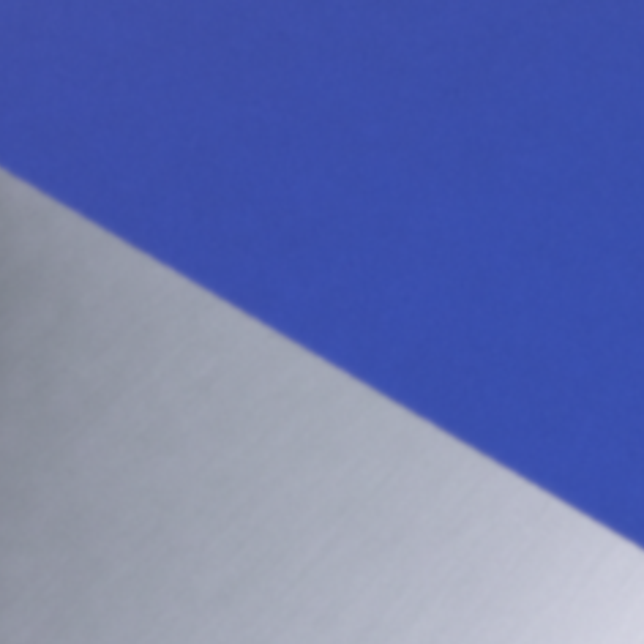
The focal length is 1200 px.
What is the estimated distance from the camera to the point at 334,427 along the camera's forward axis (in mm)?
653

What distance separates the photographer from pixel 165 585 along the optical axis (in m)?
0.597

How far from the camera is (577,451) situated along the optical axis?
1.502 meters

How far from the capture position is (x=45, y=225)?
31.15 inches

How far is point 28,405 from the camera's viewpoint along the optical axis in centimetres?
68.8

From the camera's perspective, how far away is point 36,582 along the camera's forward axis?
0.606 metres
